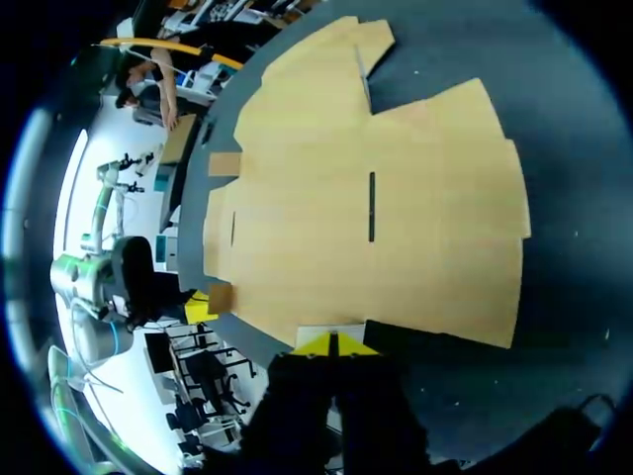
point x=380, y=339 depth:
0.11 m
camera depth of the sheet at x=307, y=198:
0.16 m
distance from camera to point x=243, y=310:
0.22 m
closest between point x=249, y=339 and point x=207, y=191:
Point x=249, y=339
camera range to point x=183, y=220:
0.50 m
distance from camera to point x=385, y=197:
0.12 m
point x=419, y=290 z distance from camera:
0.10 m
